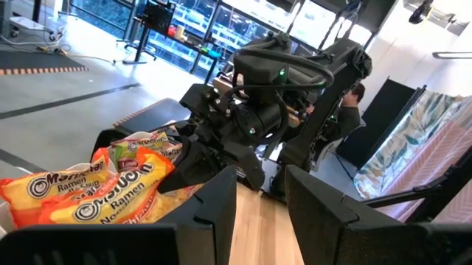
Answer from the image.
From what the wrist cam shows, up or down to be dead-on the packet @ (30, 190)?
Down
Relative to my gripper, is the packet @ (30, 190) on the left or the right?
Left
How far does the arm still need to advance before the fingertips are even with the packet @ (30, 190)? No need to be exact. Say it as you would aloud.
Five inches
